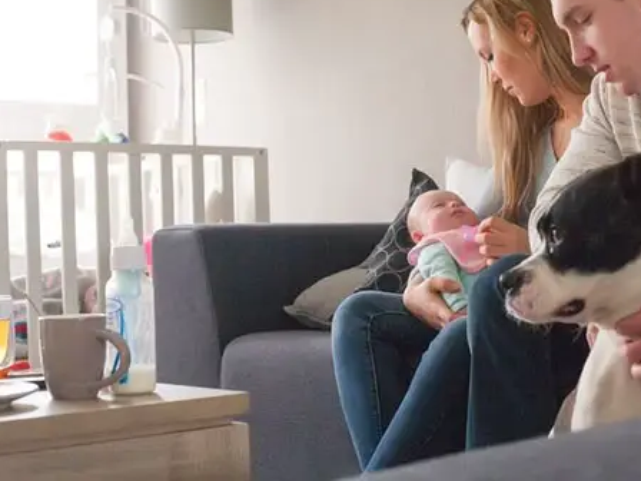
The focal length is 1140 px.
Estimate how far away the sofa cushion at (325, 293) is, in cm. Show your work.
Endpoints: (300, 323), (365, 267)
Actual size ≈ 17.6 cm
Apparent size = √((365 - 300)² + (323 - 267)²) = 86 px
Distance from the camera = focal length · actual size / apparent size = 1140 · 17.6 / 86 = 233.3 cm
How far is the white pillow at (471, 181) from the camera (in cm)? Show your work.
Endpoints: (445, 163), (492, 182)
Actual size ≈ 10.6 cm
Apparent size = √((492 - 445)² + (182 - 163)²) = 51 px
Distance from the camera = focal length · actual size / apparent size = 1140 · 10.6 / 51 = 236.9 cm
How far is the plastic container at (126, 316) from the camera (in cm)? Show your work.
Endpoints: (127, 217), (136, 394)
Actual size ≈ 25.8 cm
Apparent size = √((136 - 127)² + (394 - 217)²) = 177 px
Distance from the camera = focal length · actual size / apparent size = 1140 · 25.8 / 177 = 166.2 cm
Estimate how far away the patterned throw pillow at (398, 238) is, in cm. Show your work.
Endpoints: (423, 171), (377, 290)
Actual size ≈ 26.2 cm
Apparent size = √((423 - 377)² + (290 - 171)²) = 128 px
Distance from the camera = focal length · actual size / apparent size = 1140 · 26.2 / 128 = 233.3 cm
